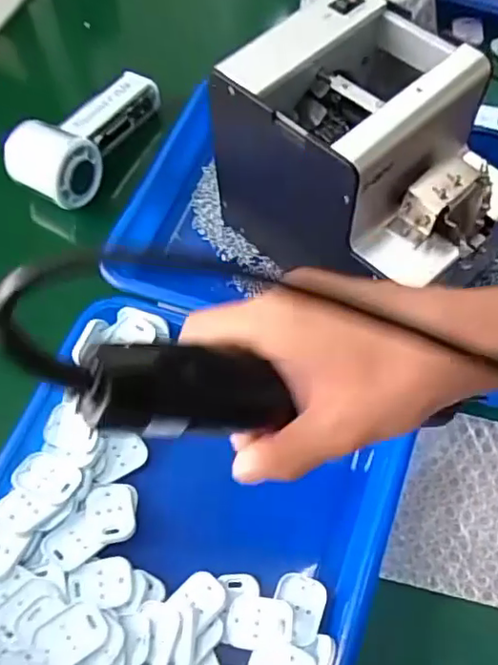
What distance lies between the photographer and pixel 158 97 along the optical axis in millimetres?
569

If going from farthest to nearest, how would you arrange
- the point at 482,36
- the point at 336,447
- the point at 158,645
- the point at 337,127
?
the point at 482,36 > the point at 337,127 > the point at 158,645 > the point at 336,447

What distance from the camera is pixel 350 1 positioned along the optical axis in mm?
402

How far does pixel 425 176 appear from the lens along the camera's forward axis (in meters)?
0.385

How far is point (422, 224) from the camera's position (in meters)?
0.384

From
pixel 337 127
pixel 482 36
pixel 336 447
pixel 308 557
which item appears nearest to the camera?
pixel 336 447

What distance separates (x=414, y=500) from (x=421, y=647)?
0.105m

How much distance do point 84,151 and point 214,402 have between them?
0.333 m

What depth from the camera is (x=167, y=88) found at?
1260 millimetres

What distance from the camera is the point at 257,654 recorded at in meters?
0.329

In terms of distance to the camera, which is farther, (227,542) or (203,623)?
(227,542)

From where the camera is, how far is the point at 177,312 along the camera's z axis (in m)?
0.435

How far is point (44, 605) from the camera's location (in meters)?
0.335

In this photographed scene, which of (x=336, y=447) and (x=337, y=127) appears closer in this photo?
(x=336, y=447)

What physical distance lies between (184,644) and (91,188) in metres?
0.369

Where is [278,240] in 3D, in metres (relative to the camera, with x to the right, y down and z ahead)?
(0.022, -0.070, 0.470)

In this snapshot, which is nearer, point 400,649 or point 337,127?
point 400,649

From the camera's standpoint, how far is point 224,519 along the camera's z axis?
38.1 centimetres

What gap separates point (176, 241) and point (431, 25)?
30.1 centimetres

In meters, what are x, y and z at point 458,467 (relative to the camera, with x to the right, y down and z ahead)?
(0.142, 0.092, 0.397)

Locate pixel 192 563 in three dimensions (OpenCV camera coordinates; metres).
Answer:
(-0.037, 0.149, 0.372)

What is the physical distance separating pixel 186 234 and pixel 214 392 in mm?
287
